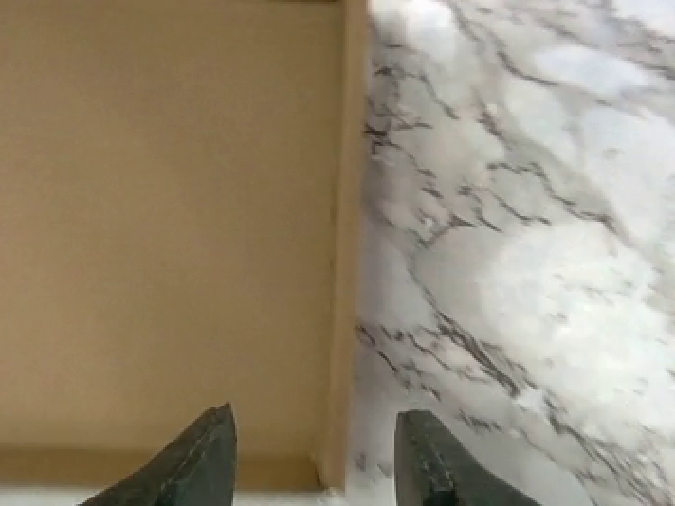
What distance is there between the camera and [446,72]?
21.0 centimetres

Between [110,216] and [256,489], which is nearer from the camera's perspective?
[256,489]

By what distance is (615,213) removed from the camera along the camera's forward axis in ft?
0.656

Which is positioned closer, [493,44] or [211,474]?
[211,474]

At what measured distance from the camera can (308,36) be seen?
8.44 inches

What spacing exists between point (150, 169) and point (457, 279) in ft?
0.299

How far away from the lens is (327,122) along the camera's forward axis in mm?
213

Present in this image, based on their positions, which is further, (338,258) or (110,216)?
(110,216)

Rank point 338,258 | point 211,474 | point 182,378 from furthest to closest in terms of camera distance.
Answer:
1. point 182,378
2. point 338,258
3. point 211,474

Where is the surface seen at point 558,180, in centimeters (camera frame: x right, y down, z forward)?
(6.0, -1.9, 20.3)

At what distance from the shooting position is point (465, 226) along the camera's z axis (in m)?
0.207

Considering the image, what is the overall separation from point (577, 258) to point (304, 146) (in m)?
0.081

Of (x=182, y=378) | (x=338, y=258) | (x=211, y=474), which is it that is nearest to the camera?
(x=211, y=474)

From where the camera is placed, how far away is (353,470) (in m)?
0.208

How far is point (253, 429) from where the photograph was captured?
0.208m

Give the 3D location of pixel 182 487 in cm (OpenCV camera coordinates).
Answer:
(-2.1, 3.1, 9.8)

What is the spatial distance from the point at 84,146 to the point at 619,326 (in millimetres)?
156

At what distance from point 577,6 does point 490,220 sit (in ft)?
0.201

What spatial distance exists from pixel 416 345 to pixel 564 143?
6.8cm

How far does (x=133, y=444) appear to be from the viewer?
21.0 centimetres

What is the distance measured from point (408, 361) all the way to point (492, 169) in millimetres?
57

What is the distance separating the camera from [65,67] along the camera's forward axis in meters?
0.215

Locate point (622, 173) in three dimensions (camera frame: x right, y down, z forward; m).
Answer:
(0.076, -0.021, 0.200)
